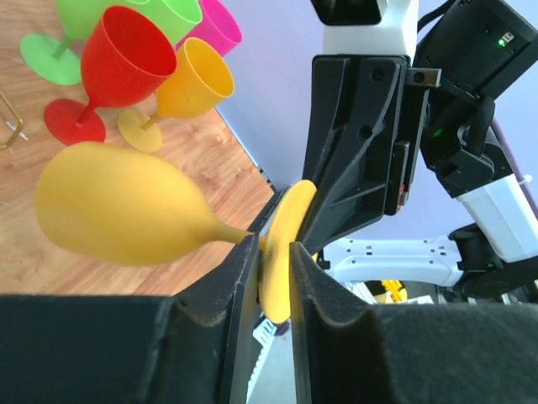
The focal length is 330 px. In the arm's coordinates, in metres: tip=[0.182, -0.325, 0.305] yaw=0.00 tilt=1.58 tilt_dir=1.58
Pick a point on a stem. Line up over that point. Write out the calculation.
Stem: at (62, 46)
Going straight down, the gripper lands at: (39, 358)
Gap right in the picture ~ -0.143 m (measured parallel to the ground, though from here the point appears right of the landing spot)
Gap up in the picture ~ 0.338 m
Picture right, in the arm's axes = (cos(yaw), sin(yaw)) = (cos(0.00), sin(0.00)) = (1.000, 0.000)
Picture up, in the arm's axes = (-sin(yaw), cos(yaw)) = (0.000, 1.000)
Move = gap right * picture right + gap up * picture up = -0.143 * (1.000, 0.000) + 0.338 * (0.000, 1.000) = (-0.143, 0.338) m
Goal = tip + move = (0.182, -0.325) + (-0.143, 0.338) = (0.039, 0.013) m
Distance to move = sqrt((-0.143)**2 + 0.338**2) = 0.367 m
Lined up to begin with (within 0.02 m)? 0.367 >= 0.02, so no
